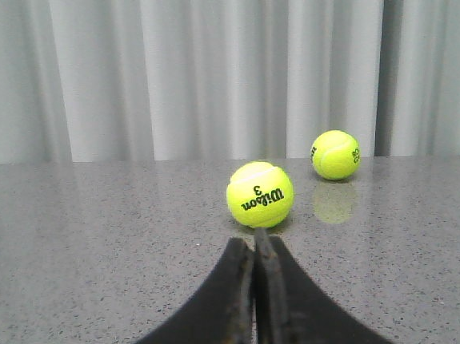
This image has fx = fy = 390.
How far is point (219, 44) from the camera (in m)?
0.636
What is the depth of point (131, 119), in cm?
69.2
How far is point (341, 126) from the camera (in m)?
0.677
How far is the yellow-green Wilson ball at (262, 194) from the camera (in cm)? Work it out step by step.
True size ≈ 6.8 cm
Opposite edges: (226, 194), (294, 194)
Apparent size = 294 − 226 = 68 px
Distance = focal length × true size / apparent size = 390 × 6.8 / 68 = 39.0 cm
